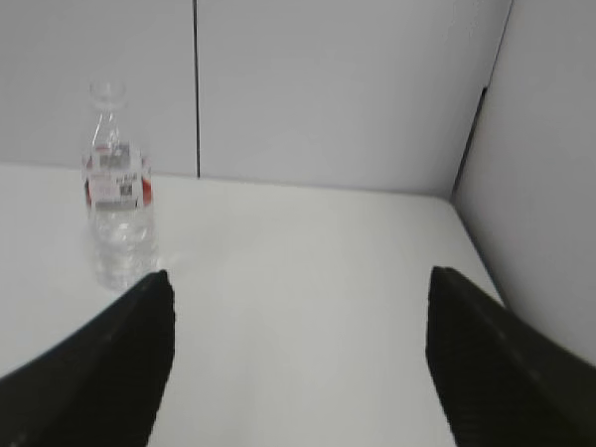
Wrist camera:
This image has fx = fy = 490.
How far into the scene is the grey wall panels seen at (322, 79), counting from the camera?
Answer: Approximately 0.662 m.
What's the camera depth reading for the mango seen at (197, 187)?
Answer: Not visible.
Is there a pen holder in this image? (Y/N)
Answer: N.
Camera distance of the spot at pixel (200, 137)?
Answer: Approximately 0.710 m.
